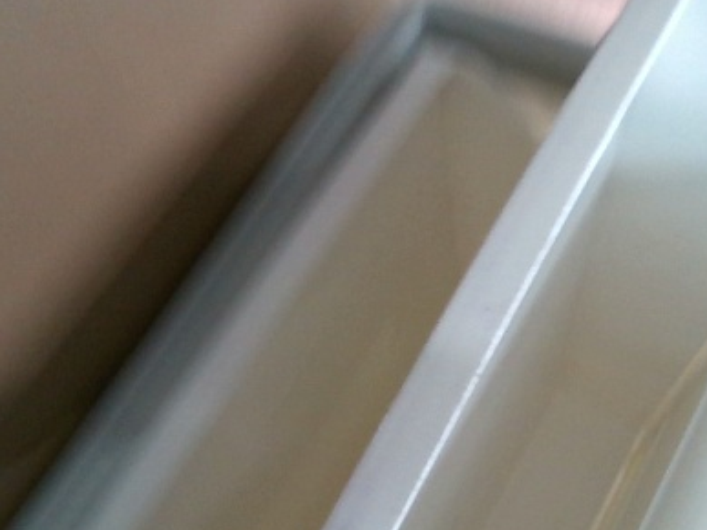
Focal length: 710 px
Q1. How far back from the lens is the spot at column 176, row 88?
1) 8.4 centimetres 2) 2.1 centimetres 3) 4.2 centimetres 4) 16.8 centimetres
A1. 4) 16.8 centimetres

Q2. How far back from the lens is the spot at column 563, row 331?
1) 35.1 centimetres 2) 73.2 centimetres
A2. 1) 35.1 centimetres

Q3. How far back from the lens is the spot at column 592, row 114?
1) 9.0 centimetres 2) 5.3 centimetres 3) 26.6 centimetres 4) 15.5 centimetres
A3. 4) 15.5 centimetres

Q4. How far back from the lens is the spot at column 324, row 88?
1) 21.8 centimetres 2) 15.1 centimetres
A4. 1) 21.8 centimetres

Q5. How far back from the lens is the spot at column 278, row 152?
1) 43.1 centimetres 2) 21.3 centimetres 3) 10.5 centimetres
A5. 2) 21.3 centimetres

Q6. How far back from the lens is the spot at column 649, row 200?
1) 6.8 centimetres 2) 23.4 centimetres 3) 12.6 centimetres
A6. 2) 23.4 centimetres

